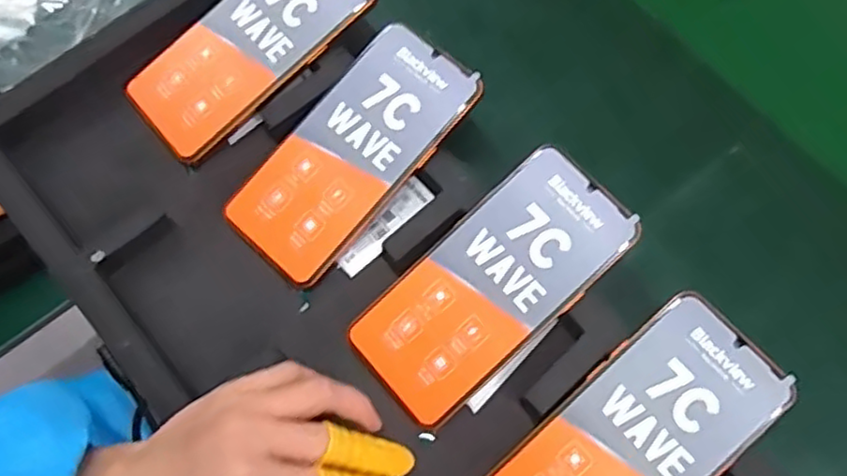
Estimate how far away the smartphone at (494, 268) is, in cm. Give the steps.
Edge pixels: (389, 390), (601, 186)
Actual span across the view ≈ 16.4 cm
Apparent span = √((601 - 389)² + (390 - 186)²) = 294 px
Focal length ≈ 670 px
Distance = focal length · actual span / apparent span = 670 · 16.4 / 294 = 37.4 cm
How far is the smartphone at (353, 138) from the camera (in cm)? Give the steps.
Edge pixels: (441, 53), (262, 255)
Actual span across the view ≈ 16.5 cm
Apparent span = √((441 - 262)² + (255 - 53)²) = 270 px
Distance = focal length · actual span / apparent span = 670 · 16.5 / 270 = 40.9 cm
